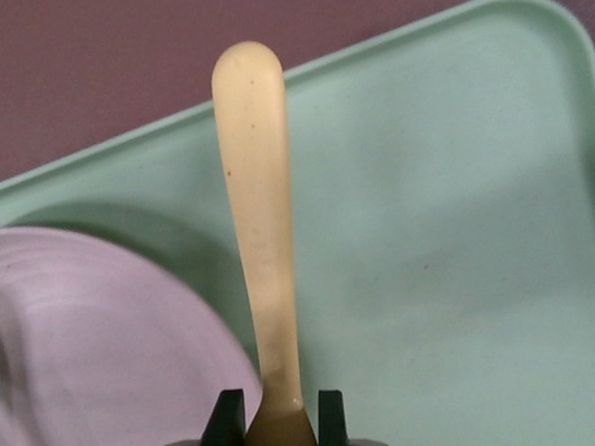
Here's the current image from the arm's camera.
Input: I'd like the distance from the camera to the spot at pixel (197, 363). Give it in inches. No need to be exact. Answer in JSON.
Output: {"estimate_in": 9}
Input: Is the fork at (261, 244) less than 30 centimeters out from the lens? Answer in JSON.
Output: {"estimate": true}
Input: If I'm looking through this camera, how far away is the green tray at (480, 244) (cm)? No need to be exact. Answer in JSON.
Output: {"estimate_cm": 21}
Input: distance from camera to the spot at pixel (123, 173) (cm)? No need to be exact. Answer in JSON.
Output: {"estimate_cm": 22}
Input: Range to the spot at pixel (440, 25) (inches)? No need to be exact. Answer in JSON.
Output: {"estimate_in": 8}
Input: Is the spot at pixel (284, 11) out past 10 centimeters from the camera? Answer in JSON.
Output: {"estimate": true}
